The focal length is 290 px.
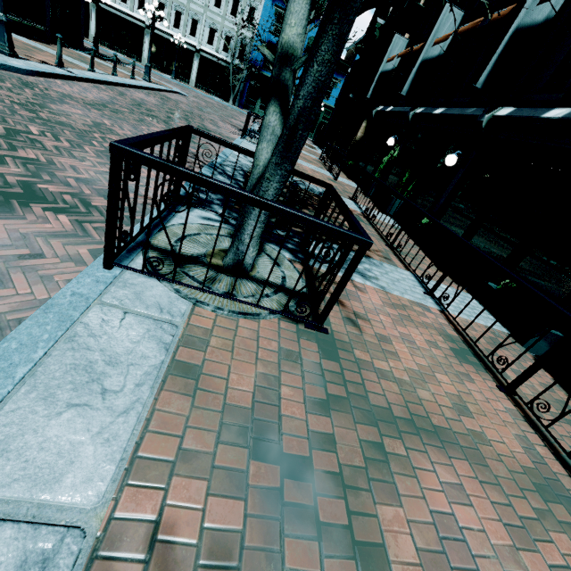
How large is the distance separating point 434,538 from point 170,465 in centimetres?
158

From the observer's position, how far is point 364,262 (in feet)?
16.7

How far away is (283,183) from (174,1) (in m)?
37.8

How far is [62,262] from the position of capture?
2.50 m

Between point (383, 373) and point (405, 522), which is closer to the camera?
point (405, 522)

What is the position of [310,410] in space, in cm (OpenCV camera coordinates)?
(18, 91, 207)

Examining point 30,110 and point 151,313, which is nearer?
point 151,313

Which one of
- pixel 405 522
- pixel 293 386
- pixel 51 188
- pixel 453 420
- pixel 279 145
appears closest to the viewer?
pixel 405 522

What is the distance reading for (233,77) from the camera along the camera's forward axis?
30797 millimetres

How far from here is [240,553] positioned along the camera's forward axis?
4.25ft

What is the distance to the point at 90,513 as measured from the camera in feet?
3.91

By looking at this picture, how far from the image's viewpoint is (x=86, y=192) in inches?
144

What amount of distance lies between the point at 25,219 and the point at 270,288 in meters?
2.51

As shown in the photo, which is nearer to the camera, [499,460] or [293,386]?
[293,386]

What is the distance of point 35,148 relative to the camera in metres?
4.16

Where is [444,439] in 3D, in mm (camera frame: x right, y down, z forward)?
(1306, 1262, 2342)

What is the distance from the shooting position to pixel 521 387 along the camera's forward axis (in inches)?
140

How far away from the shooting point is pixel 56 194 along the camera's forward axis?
336 centimetres

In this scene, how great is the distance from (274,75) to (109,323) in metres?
2.47

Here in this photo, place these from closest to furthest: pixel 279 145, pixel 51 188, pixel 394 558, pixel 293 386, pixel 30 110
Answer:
pixel 394 558
pixel 293 386
pixel 279 145
pixel 51 188
pixel 30 110

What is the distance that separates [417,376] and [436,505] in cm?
124

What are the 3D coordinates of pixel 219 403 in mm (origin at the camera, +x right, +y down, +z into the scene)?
(-427, 760, 1835)

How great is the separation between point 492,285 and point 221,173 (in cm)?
607
